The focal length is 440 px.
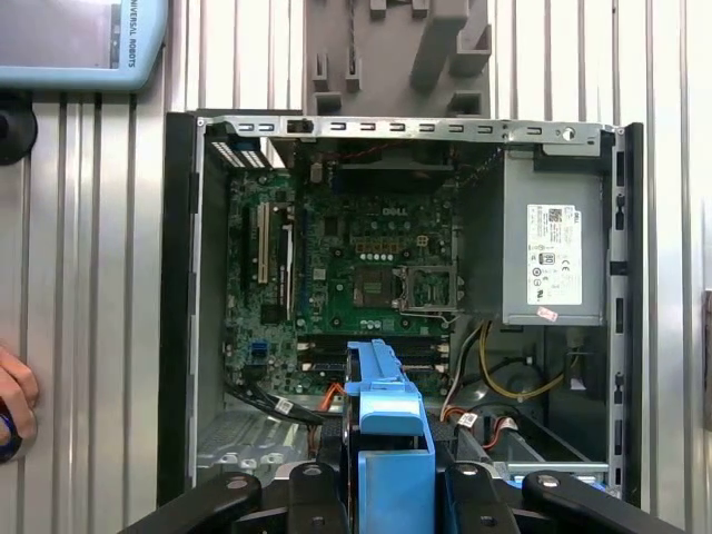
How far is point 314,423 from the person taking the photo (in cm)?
42.3

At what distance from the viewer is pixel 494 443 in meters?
0.409

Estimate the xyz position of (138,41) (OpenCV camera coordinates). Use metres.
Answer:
(-0.231, -0.248, 0.470)

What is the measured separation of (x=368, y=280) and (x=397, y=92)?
0.707ft

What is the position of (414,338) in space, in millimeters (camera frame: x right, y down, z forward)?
(65, 71, 473)

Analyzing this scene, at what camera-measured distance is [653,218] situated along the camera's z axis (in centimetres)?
50.5

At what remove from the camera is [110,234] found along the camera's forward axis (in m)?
0.500

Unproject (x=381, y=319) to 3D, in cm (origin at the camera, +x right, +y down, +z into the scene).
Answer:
(3.0, 5.2, 47.8)

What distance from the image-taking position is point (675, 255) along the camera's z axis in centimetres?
50.4

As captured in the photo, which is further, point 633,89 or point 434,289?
point 633,89

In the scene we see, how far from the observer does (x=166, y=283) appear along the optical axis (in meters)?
0.324

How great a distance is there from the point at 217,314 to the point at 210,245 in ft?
0.248

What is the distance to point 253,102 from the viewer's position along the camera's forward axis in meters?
0.505

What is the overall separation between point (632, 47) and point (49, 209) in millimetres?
701

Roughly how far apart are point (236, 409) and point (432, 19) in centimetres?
42.5

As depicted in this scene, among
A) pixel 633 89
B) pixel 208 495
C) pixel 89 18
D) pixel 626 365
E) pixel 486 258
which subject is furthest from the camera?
pixel 633 89

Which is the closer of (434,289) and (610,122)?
(434,289)

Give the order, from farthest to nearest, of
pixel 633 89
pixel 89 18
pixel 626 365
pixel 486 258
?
1. pixel 633 89
2. pixel 89 18
3. pixel 486 258
4. pixel 626 365

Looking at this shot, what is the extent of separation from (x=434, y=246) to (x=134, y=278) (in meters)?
0.339

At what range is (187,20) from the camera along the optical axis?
20.00 inches

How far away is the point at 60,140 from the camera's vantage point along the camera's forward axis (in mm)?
503

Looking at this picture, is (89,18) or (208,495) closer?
(208,495)

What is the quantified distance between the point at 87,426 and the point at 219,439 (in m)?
0.218
